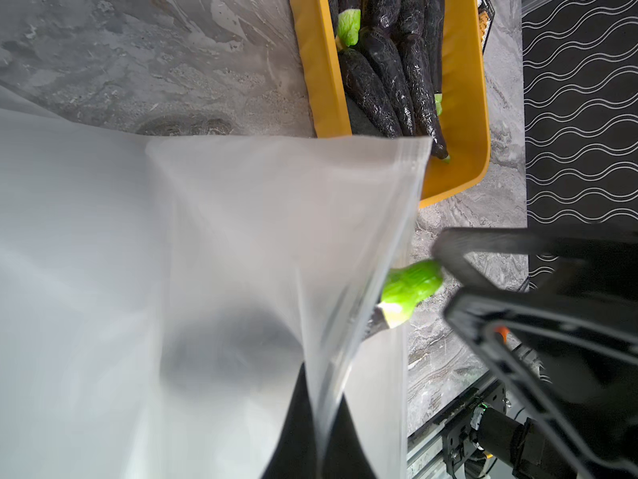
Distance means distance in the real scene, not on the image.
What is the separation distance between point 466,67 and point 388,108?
141mm

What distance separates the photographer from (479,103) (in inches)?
13.20

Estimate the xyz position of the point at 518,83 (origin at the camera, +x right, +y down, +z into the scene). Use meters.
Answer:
(0.421, -0.308, 0.548)

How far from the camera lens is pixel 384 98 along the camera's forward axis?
0.280 m

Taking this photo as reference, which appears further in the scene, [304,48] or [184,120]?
[304,48]

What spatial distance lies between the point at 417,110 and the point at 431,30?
0.305ft

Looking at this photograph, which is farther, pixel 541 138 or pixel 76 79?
pixel 541 138

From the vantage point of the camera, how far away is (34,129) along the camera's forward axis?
0.165 meters

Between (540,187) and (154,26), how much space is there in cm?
75.9

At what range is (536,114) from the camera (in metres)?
0.597

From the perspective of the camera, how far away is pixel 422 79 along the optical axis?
31.1cm

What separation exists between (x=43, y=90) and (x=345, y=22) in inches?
9.92

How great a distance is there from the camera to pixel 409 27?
29.9 centimetres

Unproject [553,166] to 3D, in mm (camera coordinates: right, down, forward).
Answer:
(523, -153, 585)

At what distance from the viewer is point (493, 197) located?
20.08 inches

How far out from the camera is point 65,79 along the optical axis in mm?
174

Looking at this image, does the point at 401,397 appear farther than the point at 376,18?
Yes
